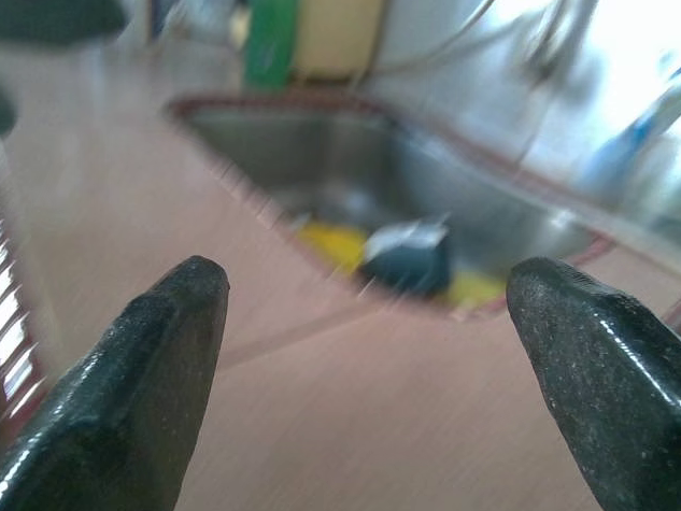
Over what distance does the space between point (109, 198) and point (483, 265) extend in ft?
1.404

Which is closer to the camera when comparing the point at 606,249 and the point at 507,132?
the point at 606,249

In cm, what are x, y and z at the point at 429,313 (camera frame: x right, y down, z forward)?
(5.1, 3.3, 24.9)

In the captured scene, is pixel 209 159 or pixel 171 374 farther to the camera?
pixel 209 159

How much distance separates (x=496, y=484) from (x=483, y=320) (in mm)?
105

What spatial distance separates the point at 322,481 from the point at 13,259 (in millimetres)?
179

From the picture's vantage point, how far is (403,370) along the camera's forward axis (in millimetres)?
207

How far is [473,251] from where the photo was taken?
55.4 cm

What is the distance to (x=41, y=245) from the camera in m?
0.221

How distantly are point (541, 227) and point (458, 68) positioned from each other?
0.943 ft

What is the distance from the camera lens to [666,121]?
1.317 feet

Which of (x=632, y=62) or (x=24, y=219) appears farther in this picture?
(x=632, y=62)

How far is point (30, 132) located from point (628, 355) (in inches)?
15.38

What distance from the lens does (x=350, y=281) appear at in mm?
258

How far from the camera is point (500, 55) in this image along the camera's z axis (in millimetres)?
574

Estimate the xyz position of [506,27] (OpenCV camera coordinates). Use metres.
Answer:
(0.217, -0.299, 0.561)

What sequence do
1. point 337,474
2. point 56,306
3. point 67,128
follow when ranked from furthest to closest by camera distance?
1. point 67,128
2. point 56,306
3. point 337,474

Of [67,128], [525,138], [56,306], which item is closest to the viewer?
[56,306]

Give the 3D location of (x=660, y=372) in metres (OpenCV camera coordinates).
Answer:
(0.044, 0.016, 0.059)

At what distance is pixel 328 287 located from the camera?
24.7cm

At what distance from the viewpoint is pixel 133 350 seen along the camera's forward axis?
0.063m

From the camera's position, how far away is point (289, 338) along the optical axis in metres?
0.207

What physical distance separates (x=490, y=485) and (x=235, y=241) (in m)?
0.183
